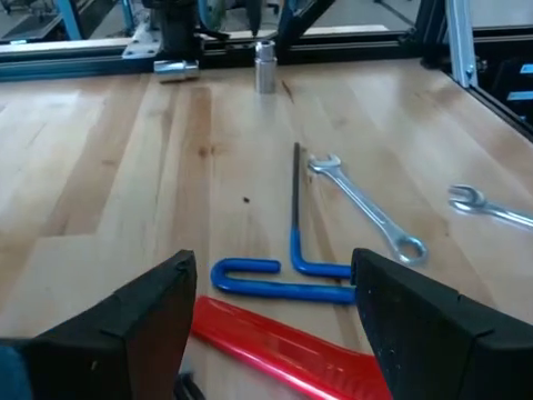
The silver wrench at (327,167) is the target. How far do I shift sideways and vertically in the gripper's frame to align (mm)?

61 millimetres right, 25 millimetres down

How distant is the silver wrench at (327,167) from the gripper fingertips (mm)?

About 229 millimetres

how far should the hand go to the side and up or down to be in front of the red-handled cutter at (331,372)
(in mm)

31 millimetres right, 83 millimetres down

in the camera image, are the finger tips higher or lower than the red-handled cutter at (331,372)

Higher

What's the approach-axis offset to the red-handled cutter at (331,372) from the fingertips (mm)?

About 41 millimetres

